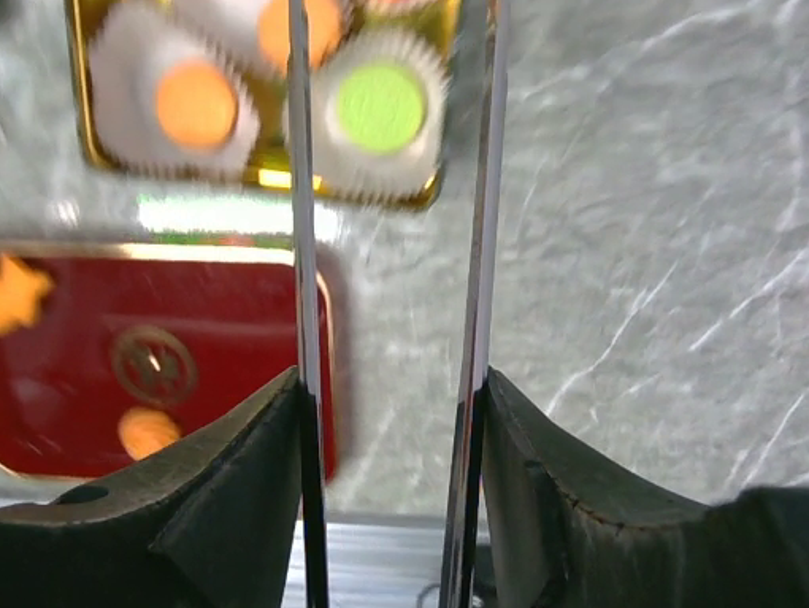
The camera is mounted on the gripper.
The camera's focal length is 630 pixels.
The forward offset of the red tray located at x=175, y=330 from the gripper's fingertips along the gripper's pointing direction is 15.1 cm.
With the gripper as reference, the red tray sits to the left.
